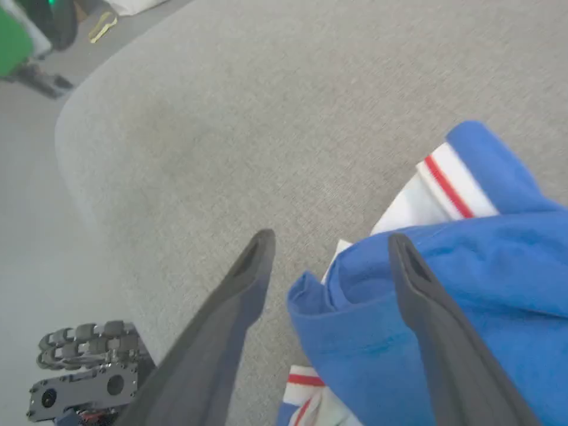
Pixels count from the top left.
Of the spot at pixel column 231, row 149 and the spot at pixel column 387, row 167, which lies nearer to the camera?
the spot at pixel column 387, row 167
Please tell me whether the spot at pixel column 210, row 121 or the spot at pixel column 177, row 38 is farther from the camera.
the spot at pixel column 177, row 38
How far away does the spot at pixel column 274, row 129 sit from the point where this was shot?
9.2 inches
depth of the spot at pixel column 395, row 132
7.6 inches
What is the depth value of the spot at pixel column 140, row 258?
8.9 inches
How far apart are the spot at pixel column 387, row 167 and the spot at pixel column 274, row 129 in real space, point to point?
3.8 inches
